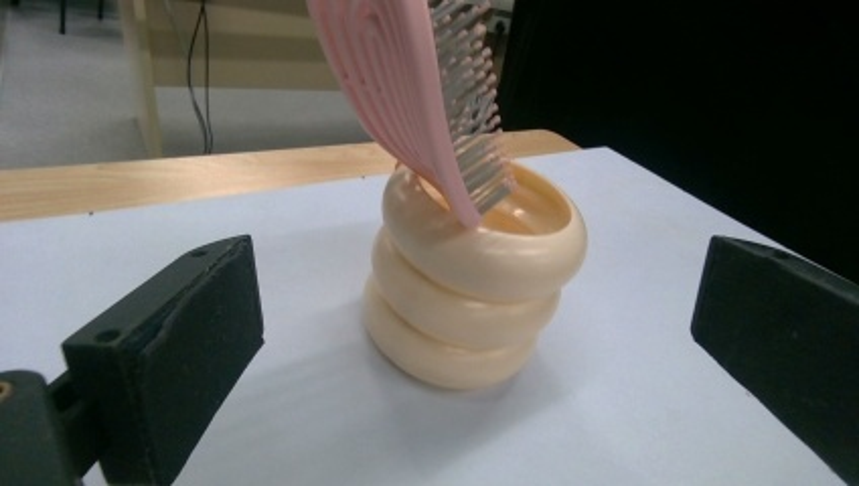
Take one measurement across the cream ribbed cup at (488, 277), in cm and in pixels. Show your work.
Physical size: about 9.1 cm
Edge pixels: (374, 255), (559, 291)
Apparent size = sqrt((559 - 374)^2 + (291 - 255)^2) = 188 px
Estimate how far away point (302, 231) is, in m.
0.317
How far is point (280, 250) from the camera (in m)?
0.296
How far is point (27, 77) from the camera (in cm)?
181.6
